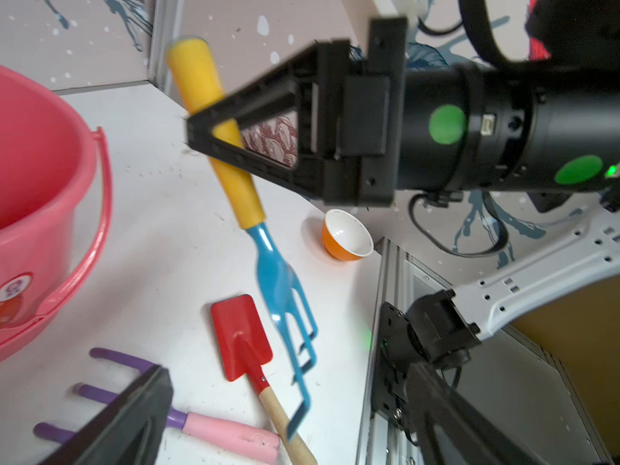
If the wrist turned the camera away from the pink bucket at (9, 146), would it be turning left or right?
Right.
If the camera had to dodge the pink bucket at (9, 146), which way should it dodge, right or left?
Right.
